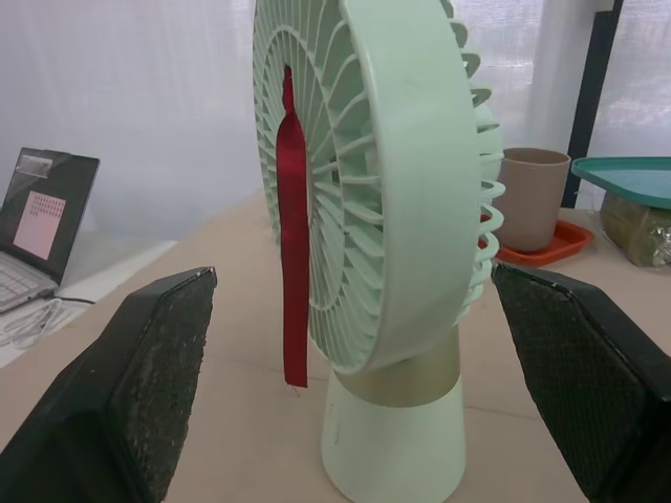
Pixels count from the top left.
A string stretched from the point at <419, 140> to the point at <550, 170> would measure thirty-seven centimetres.
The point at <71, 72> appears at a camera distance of seventy-seven centimetres.
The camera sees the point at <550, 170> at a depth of thirty-nine centimetres.
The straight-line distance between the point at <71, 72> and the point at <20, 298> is forty-five centimetres.
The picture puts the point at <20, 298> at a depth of sixty centimetres.
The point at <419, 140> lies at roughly eight centimetres from the camera.
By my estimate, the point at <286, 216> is thirteen centimetres from the camera.
